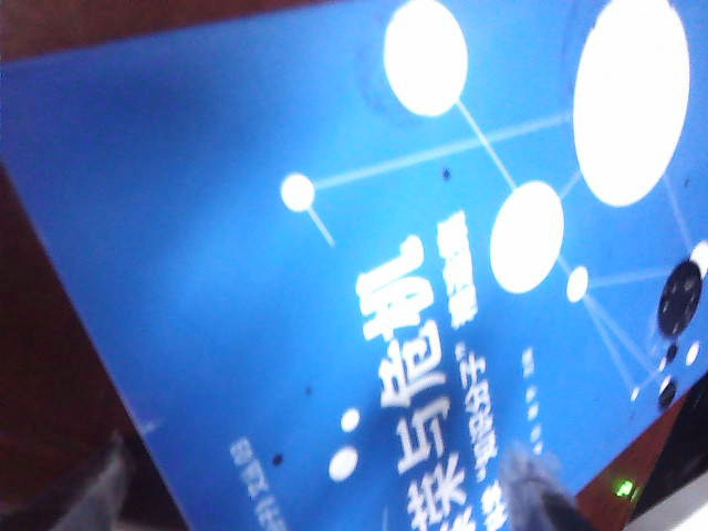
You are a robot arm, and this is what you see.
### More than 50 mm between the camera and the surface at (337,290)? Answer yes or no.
Yes

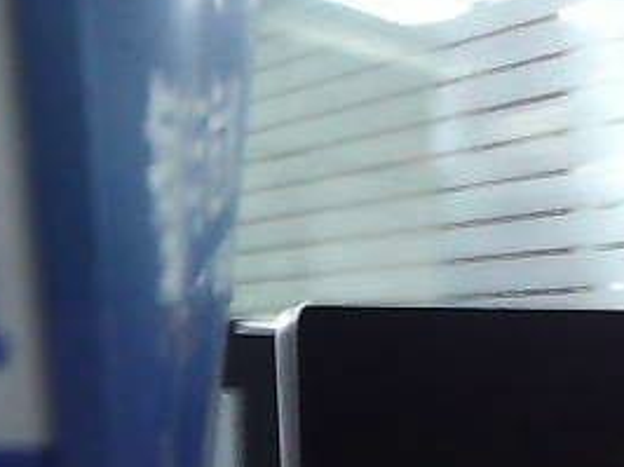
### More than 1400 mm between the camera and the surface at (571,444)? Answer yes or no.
No

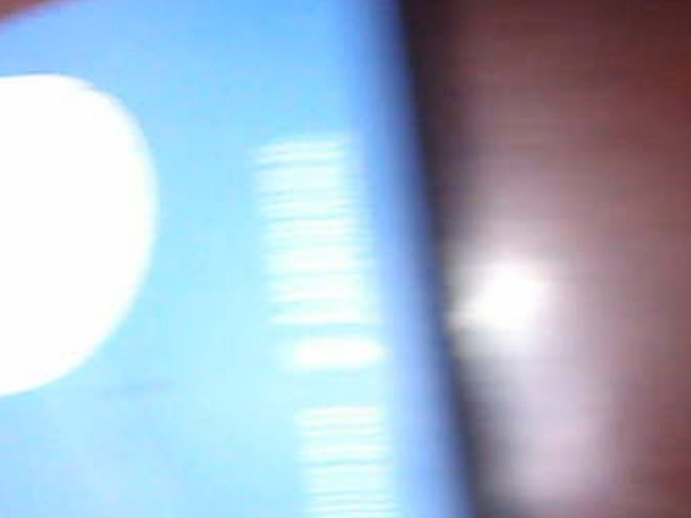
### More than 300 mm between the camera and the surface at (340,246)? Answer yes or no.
No

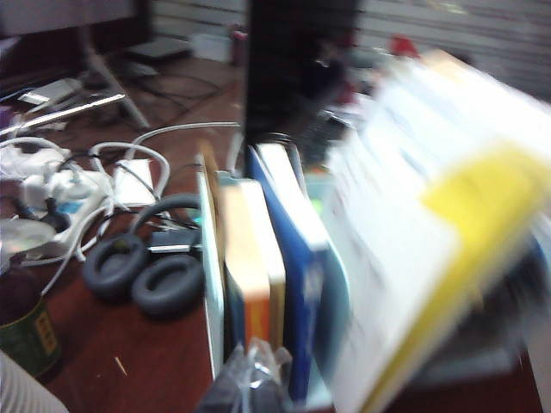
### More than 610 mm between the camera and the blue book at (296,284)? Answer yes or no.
No

